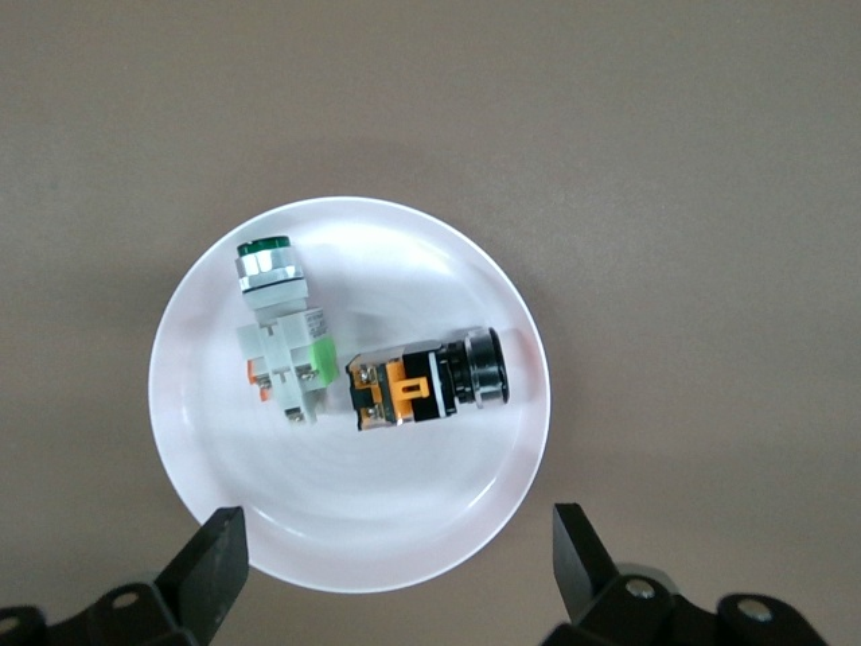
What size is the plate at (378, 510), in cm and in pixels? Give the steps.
Physical size ~ 18.7 cm
Opposite edges: (150, 394), (549, 394)
Apparent size = 549 - 150 = 399 px
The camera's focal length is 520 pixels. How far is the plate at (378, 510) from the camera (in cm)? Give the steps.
Distance = focal length * physical size / apparent size = 520 * 18.7 / 399 = 24.4 cm
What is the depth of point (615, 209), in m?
0.24
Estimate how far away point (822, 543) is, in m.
0.26
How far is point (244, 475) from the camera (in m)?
0.26
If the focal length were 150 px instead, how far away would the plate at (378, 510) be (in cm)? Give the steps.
Distance = focal length * physical size / apparent size = 150 * 18.7 / 399 = 7.0 cm
